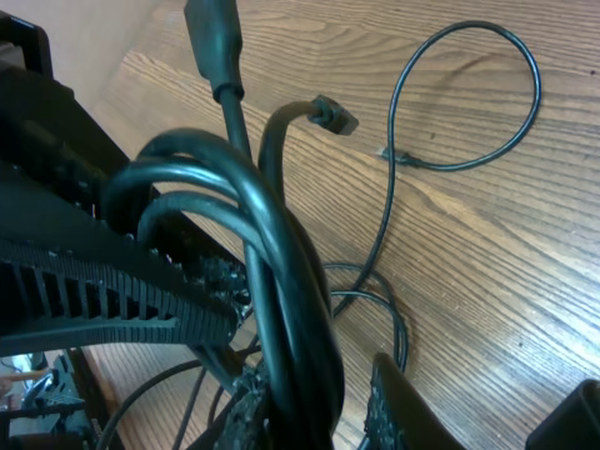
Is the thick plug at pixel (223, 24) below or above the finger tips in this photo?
above
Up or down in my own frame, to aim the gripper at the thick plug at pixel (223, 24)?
up
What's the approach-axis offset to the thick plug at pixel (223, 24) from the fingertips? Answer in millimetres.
24
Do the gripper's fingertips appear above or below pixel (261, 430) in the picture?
above
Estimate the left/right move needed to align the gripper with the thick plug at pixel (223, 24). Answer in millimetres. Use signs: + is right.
-25
